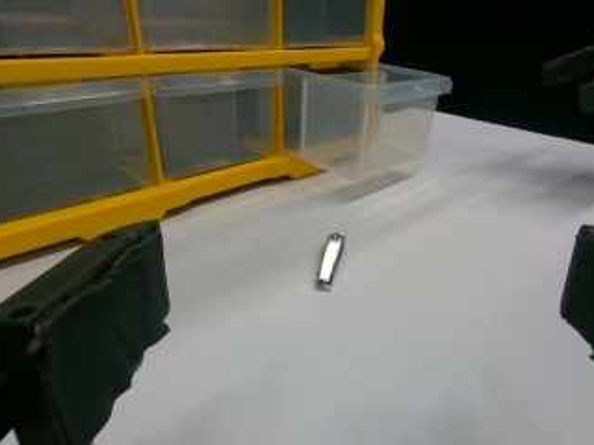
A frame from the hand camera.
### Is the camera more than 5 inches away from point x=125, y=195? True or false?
true

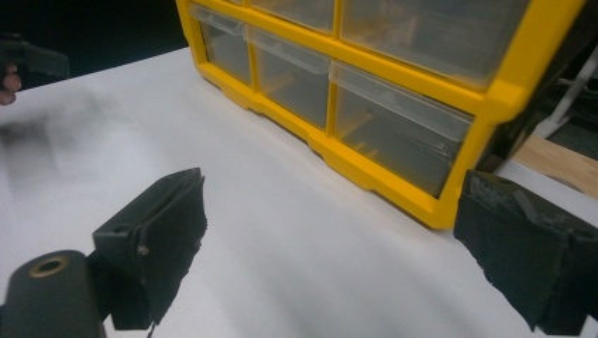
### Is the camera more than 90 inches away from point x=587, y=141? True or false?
false

